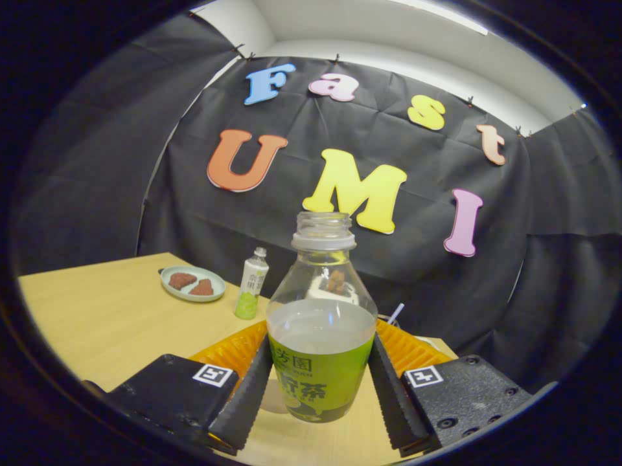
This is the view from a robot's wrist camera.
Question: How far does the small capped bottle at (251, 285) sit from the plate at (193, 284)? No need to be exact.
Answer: 10 inches

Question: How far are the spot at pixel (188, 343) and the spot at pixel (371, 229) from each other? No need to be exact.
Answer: 27 inches

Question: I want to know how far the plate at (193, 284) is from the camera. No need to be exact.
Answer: 23 inches

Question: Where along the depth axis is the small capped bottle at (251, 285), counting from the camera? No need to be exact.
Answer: 20 inches

